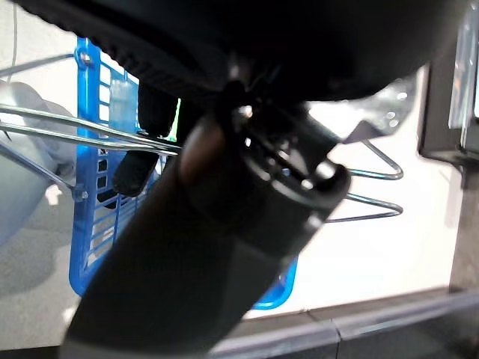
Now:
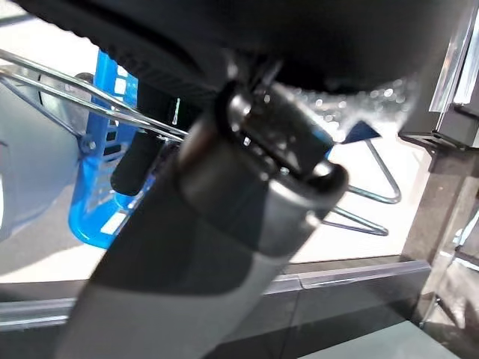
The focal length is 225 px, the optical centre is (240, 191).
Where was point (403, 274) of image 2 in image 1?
[458, 310]
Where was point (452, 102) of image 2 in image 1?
[473, 115]
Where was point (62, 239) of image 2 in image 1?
[67, 297]
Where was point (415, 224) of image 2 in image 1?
[458, 248]
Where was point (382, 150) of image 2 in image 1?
[405, 171]
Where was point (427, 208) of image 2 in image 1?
[468, 229]
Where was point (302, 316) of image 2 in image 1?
out of view
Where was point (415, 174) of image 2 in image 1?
[446, 194]
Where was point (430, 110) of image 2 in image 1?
[450, 127]
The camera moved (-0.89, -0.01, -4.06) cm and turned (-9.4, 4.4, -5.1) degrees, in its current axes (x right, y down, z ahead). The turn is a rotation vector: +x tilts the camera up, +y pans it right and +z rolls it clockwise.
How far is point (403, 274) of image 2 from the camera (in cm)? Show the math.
Match in image 1: (458, 310)
Lens distortion: small
Without the rotation = (458, 310) rotated by (9.4, -4.4, 5.1) degrees = (405, 276)
Parallax in x = 405 − 403 = 2 px, too small to triangulate
Depth ≈ 95.1 cm
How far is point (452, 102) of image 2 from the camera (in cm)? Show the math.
Match in image 1: (473, 115)
Lens distortion: small
Without the rotation = (473, 115) rotated by (9.4, -4.4, 5.1) degrees = (459, 100)
Parallax in x = 459 − 452 = 7 px, too small to triangulate
Depth ≈ 76.2 cm
